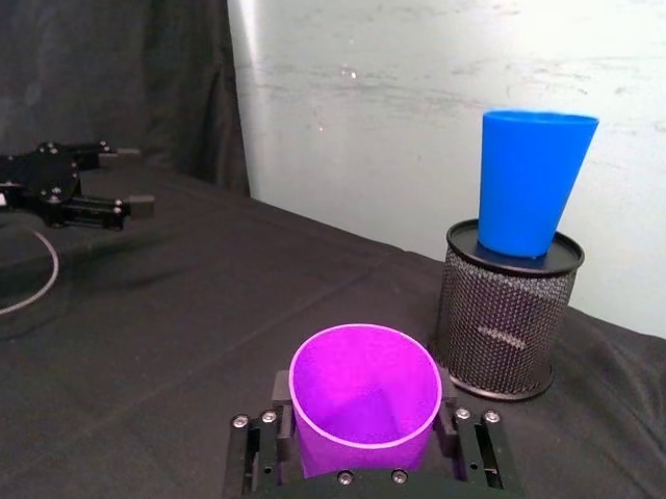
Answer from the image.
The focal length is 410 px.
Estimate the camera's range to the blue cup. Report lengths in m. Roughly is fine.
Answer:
Somewhere near 0.22m.
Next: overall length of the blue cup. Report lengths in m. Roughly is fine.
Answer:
I'd say 0.09m.
